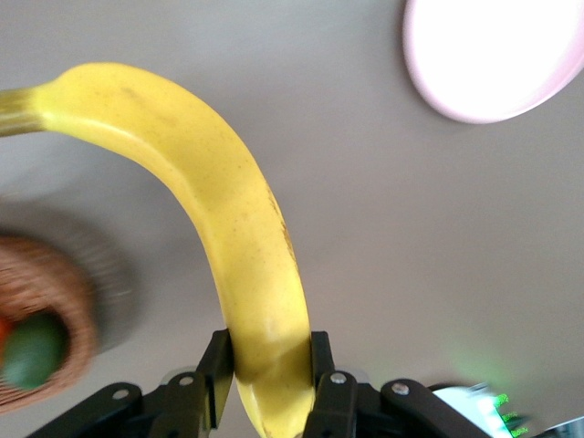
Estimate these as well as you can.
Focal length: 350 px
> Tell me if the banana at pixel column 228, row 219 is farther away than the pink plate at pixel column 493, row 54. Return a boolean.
False
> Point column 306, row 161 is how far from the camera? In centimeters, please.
It's 40.6cm away.
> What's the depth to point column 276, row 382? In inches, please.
Estimated at 5.6in.
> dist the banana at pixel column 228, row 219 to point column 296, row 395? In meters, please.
Just about 0.077m.
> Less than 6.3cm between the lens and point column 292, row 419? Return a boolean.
False
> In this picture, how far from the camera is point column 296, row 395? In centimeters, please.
14.3cm.
